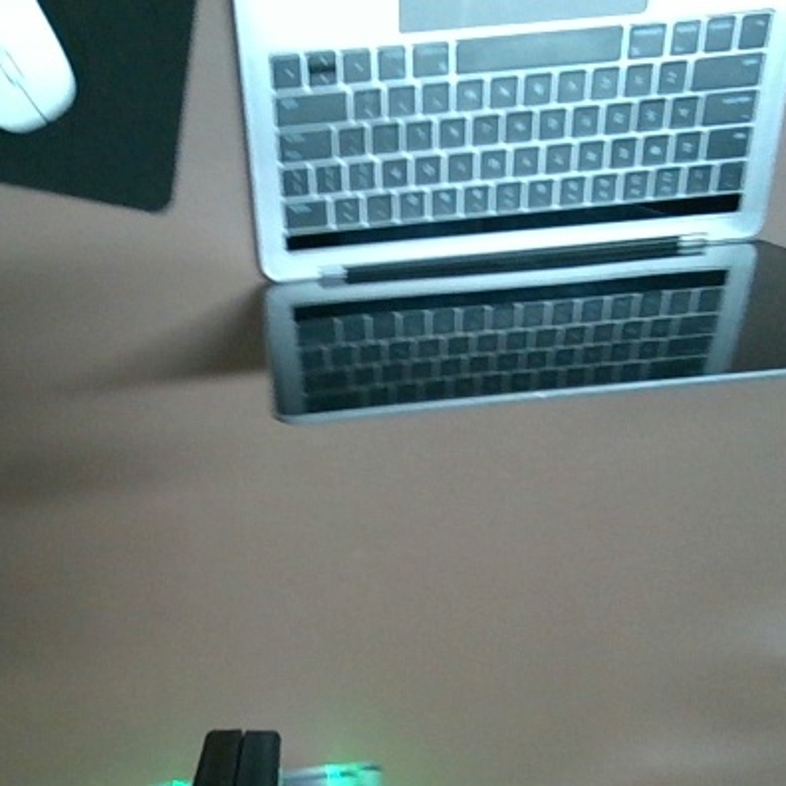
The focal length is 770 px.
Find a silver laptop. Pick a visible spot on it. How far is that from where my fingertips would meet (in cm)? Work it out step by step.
Where the fingertips would meet: at (243, 775), depth ≈ 16.4 cm
Silver laptop: at (429, 137), depth ≈ 42.4 cm
Ahead = object depth − fingertip depth = 42.4 − 16.4 = 26.0 cm
Right of the fingertips ≈ 8.6 cm
Down from the fingertips ≈ -25.4 cm
Total distance = √(ahead² + right² + down²) = √(26.0² + 8.6² + (-25.4)²) = 37.4 cm
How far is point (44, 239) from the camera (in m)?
0.44
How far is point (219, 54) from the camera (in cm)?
40.7
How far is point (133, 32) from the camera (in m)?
0.40
